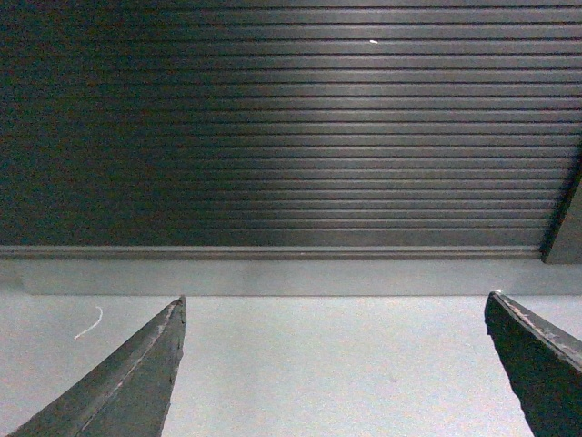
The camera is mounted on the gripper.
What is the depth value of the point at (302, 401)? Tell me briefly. Maybe 26.4 inches.
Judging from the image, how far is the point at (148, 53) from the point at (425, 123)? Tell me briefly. ~18.8 inches
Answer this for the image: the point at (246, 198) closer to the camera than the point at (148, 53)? No
